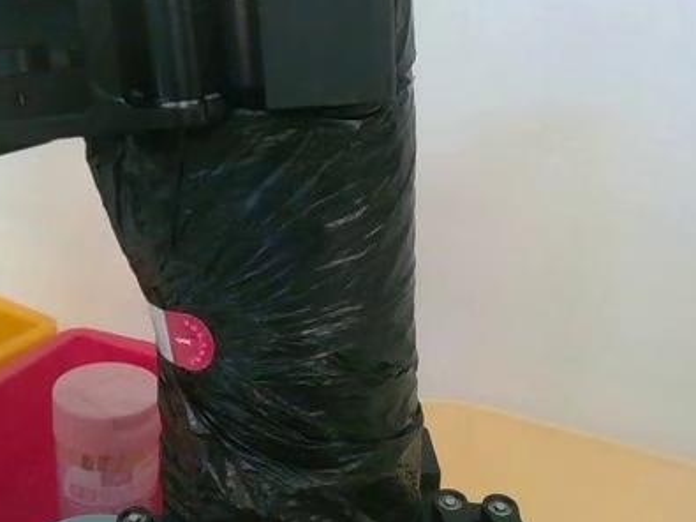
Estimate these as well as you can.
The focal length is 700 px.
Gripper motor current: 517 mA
Judging by depth only, is the round red sticker at (191,344) nearer to the viewer than pixel (284,48)?
Answer: No.
What's the depth of pixel (228,362) in this frame (cm)?
Answer: The camera is 11.1 centimeters from pixel (228,362).
distance pixel (559,291) and the round red sticker at (191,344)
Use cm.
Answer: 33.0 centimeters
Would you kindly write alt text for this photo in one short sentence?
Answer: A large object wrapped in shiny black plastic stands in front of a pale wall, with coloured bins at the left.
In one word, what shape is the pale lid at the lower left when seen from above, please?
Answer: Round
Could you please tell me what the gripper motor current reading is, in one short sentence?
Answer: The gripper motor current is 517 mA.
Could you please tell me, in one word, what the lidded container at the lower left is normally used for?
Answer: Storage
Tell me how far into the scene pixel (559,291) sits, measured from the camera. Use cm.
Answer: The camera is 40.8 centimeters from pixel (559,291).
